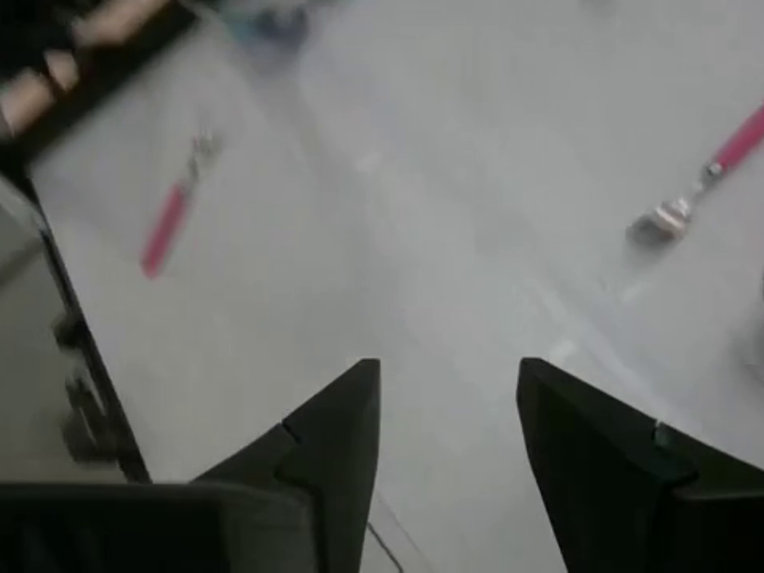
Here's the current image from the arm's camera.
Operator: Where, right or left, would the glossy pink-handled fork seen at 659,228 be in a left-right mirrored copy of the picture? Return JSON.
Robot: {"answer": "left"}
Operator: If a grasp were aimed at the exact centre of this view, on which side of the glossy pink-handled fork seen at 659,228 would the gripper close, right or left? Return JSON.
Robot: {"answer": "left"}
